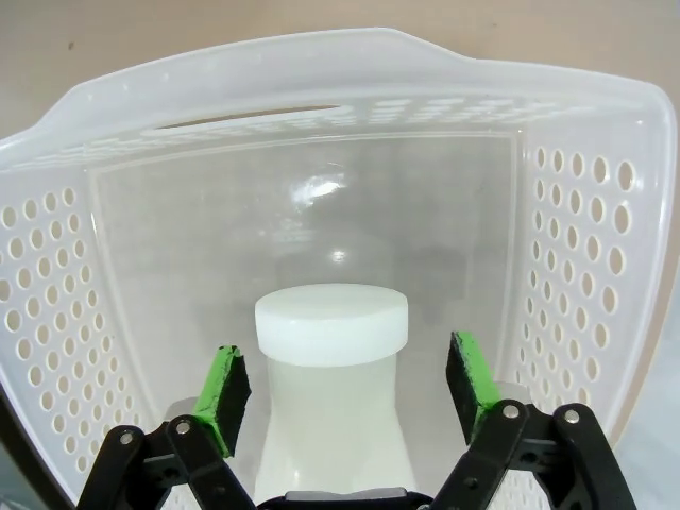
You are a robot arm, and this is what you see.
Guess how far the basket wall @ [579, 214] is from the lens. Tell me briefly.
4.5 inches.
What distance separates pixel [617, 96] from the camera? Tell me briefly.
Pixel [617, 96] sits about 2.9 inches away.
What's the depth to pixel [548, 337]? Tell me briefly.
About 5.5 inches from the camera.
